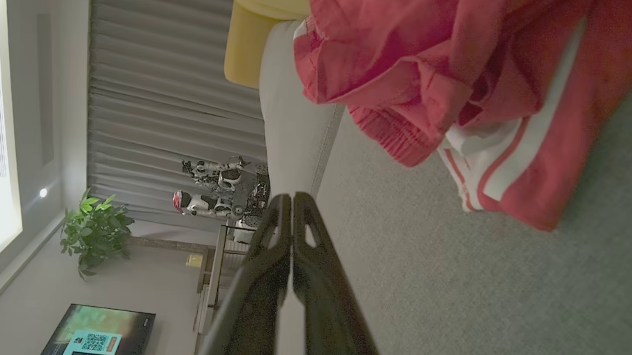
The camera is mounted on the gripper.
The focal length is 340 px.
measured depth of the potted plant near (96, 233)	3.26 metres
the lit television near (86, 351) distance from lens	2.45 metres
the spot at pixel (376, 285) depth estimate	0.27 metres
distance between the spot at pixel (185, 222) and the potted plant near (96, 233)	1.14 metres
